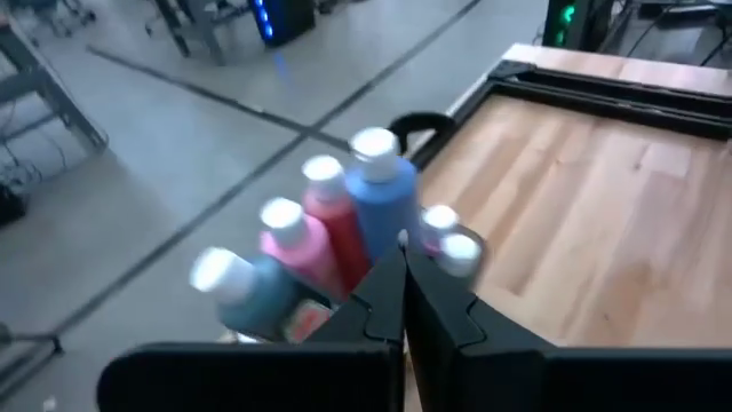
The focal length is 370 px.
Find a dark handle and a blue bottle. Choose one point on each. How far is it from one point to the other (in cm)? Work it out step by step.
Dark handle: at (410, 124), depth ≈ 53.7 cm
Blue bottle: at (382, 175), depth ≈ 24.1 cm
Difference in the image plane ≈ 11.3 cm
Depth difference = 53.7 - 24.1 = 29.6 cm
Distance = √(difference in the image plane² + depth difference²) = √(11.3² + 29.6²) = 31.7 cm
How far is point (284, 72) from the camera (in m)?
2.858
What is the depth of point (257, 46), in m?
3.343
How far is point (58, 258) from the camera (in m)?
1.793
